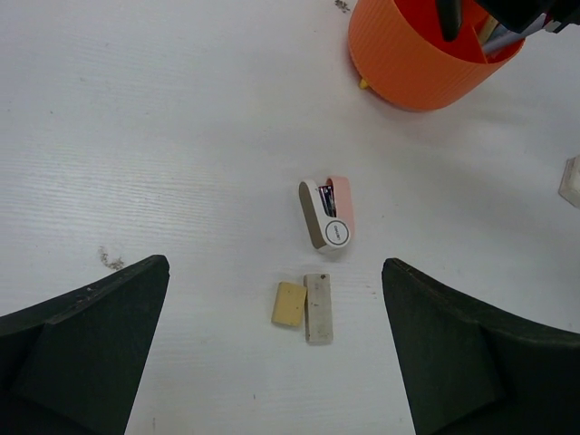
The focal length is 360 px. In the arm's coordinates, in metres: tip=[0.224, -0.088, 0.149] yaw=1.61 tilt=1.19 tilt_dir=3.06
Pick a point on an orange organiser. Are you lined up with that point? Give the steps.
Orange organiser: pixel (403, 59)
Going straight down, the gripper lands at: (230, 292)
Error right in the picture ≈ 0.130 m
Error up in the picture ≈ 0.193 m
Picture right, in the arm's axes = (cos(yaw), sin(yaw)) = (cos(1.61), sin(1.61)) = (-0.039, 0.999)
Picture up, in the arm's axes = (-sin(yaw), cos(yaw)) = (-0.999, -0.039)
Move = error right × picture right + error up × picture up = 0.130 × (-0.039, 0.999) + 0.193 × (-0.999, -0.039) = (-0.198, 0.122) m
Goal = tip + move = (0.224, -0.088) + (-0.198, 0.122) = (0.026, 0.034) m
Distance to move = √((-0.198)² + 0.122²) = 0.233 m
Lined up (within 0.02 m)? 0.233 ≥ 0.02, so no
